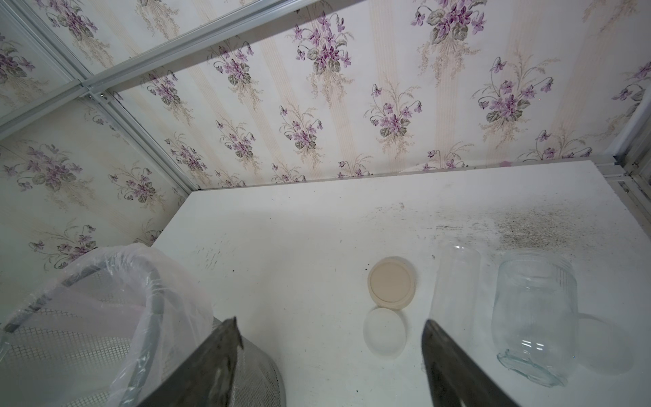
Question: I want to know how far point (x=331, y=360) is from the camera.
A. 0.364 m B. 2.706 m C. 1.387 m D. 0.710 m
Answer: A.

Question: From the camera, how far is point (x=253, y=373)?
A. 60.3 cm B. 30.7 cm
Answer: B.

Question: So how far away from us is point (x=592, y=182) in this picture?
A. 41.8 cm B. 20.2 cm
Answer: A.

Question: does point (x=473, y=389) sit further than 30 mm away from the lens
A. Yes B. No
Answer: A.

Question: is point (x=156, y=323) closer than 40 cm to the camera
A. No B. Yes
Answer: B.

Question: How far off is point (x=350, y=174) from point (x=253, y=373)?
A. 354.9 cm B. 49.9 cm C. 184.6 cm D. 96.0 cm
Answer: B.

